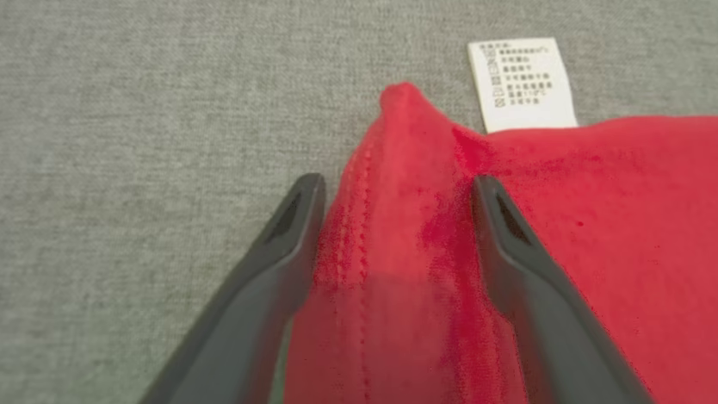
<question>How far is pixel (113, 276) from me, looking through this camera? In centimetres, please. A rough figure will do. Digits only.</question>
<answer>9</answer>
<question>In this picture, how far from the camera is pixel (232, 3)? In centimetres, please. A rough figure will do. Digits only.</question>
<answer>12</answer>
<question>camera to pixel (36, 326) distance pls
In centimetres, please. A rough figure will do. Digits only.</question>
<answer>9</answer>
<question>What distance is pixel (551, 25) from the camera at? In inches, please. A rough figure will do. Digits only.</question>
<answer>5</answer>
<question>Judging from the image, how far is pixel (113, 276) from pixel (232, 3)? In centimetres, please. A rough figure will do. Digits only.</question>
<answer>8</answer>
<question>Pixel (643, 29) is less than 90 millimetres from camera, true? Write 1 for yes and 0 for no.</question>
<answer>0</answer>
